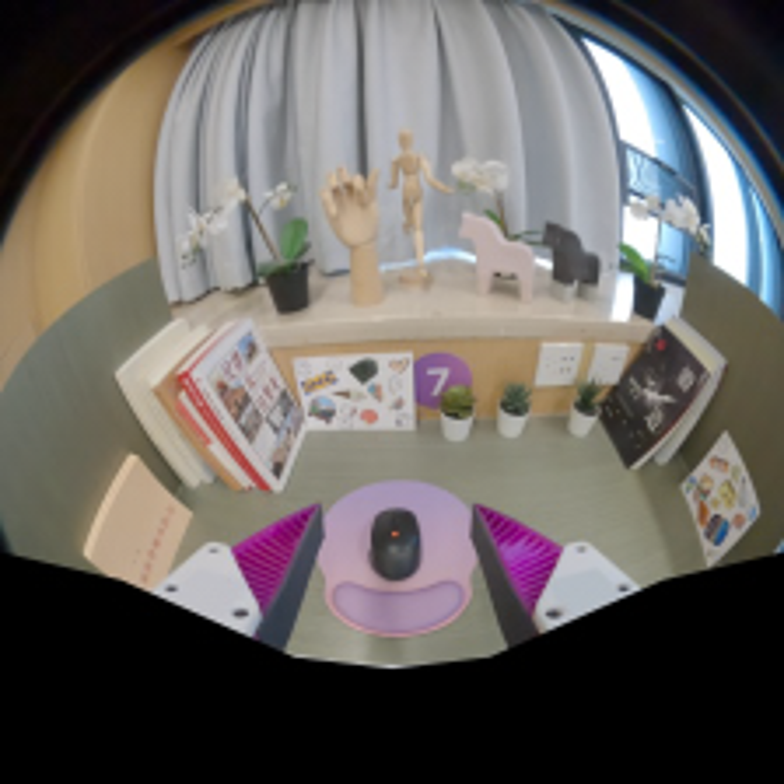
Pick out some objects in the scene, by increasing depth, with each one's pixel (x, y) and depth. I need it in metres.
1. purple mouse pad: [428, 600], 0.303 m
2. black computer mouse: [393, 530], 0.360 m
3. book: [236, 383], 0.416 m
4. wooden hand model: [348, 201], 0.425 m
5. book: [169, 344], 0.427 m
6. potted white orchid: [477, 176], 0.447 m
7. wooden mannequin figure: [411, 166], 0.461 m
8. small potted succulent: [589, 393], 0.481 m
9. pink horse figurine: [495, 253], 0.486 m
10. potted white orchid: [285, 274], 0.487 m
11. white power socket: [607, 362], 0.489 m
12. white power socket: [558, 362], 0.499 m
13. small potted succulent: [456, 404], 0.515 m
14. small potted succulent: [512, 411], 0.518 m
15. sticker sheet: [362, 390], 0.548 m

